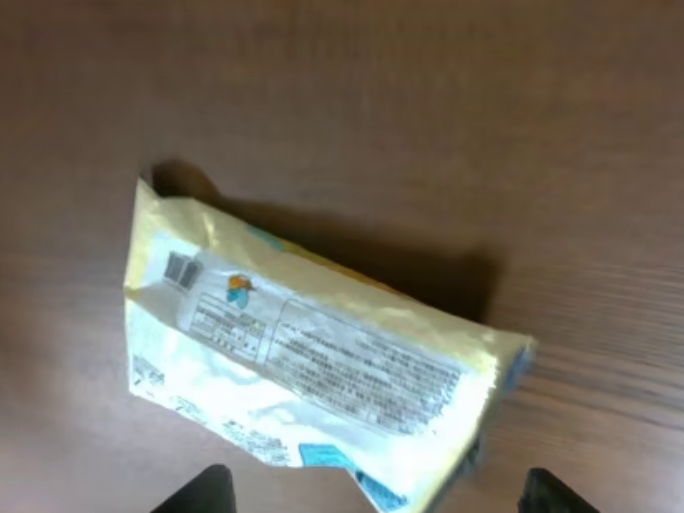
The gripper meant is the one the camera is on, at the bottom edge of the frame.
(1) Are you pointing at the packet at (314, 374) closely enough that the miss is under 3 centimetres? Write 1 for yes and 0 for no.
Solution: 0
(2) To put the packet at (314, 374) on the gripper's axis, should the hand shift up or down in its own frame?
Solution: Down.
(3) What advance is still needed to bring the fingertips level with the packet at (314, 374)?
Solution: ~128 millimetres.
